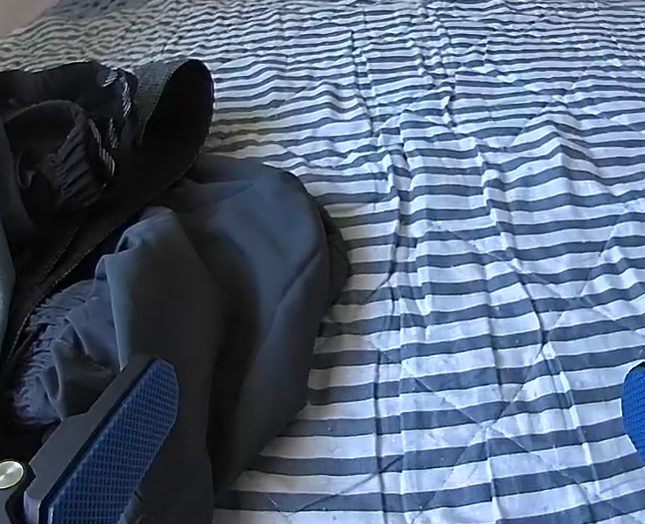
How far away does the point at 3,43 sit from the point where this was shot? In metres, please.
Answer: 0.782 m
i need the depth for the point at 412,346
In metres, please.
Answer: 0.300 m
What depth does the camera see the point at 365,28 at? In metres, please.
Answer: 0.599 m
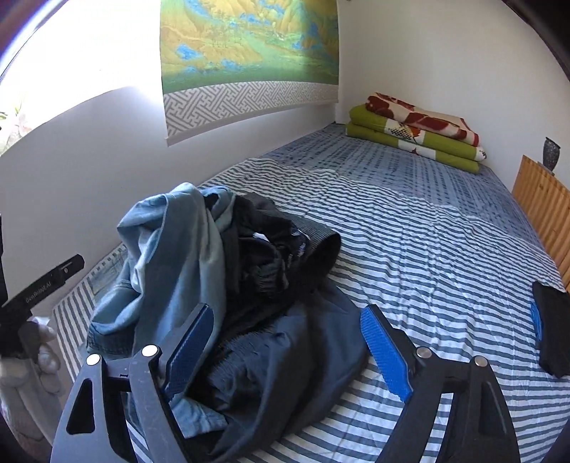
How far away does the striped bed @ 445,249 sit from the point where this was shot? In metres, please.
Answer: 0.427 m
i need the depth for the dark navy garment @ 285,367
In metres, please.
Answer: 0.209 m
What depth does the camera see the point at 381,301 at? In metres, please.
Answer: 0.345 m
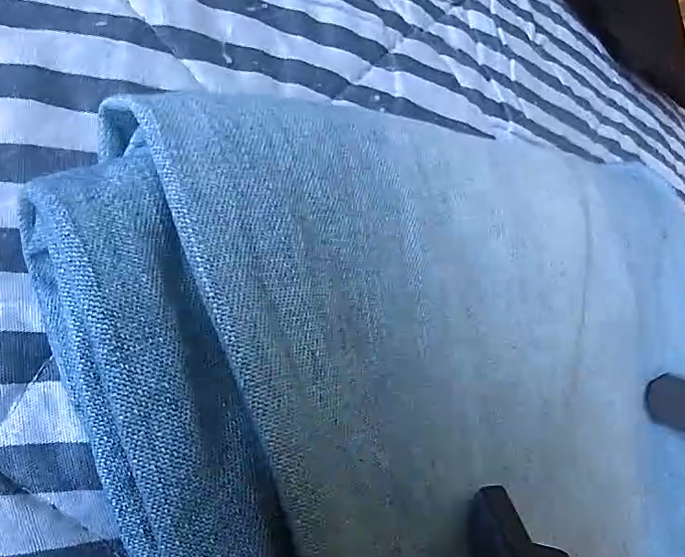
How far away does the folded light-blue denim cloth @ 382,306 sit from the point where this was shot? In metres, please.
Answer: 0.107 m
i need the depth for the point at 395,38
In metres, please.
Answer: 0.183 m
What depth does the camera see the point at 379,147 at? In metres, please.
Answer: 0.118 m
